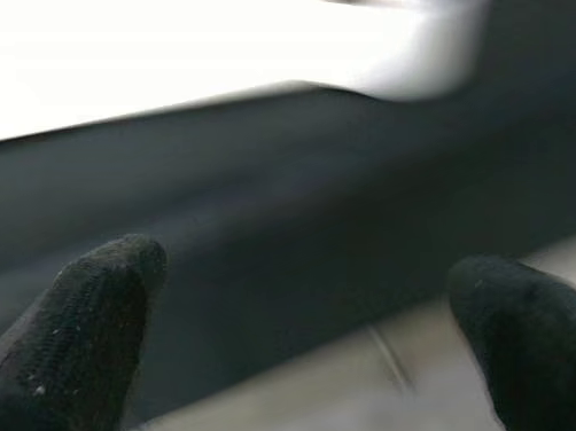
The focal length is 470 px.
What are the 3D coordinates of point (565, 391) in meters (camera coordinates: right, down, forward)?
(0.039, 0.025, 0.068)

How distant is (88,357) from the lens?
0.217 feet

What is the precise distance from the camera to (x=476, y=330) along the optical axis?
90 mm

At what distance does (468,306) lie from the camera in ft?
0.30

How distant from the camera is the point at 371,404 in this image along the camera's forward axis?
735mm

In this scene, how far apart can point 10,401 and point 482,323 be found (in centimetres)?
7.6

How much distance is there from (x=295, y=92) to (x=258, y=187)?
0.05 metres

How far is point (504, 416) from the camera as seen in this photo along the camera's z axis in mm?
84

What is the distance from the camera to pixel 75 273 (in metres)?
0.08

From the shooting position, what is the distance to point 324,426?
78.8 centimetres

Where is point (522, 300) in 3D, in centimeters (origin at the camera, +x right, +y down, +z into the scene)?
(3.9, 1.4, 7.8)

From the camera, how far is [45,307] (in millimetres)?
69

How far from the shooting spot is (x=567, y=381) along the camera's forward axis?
0.221ft

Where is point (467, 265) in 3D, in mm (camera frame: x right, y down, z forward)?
(37, 10, 99)
